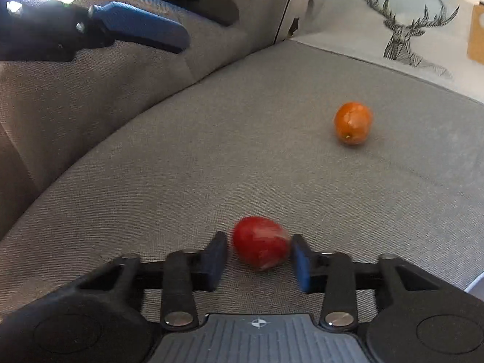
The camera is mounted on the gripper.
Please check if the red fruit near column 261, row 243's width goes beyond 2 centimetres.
yes
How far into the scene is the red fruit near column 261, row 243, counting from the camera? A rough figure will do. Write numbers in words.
fourteen centimetres
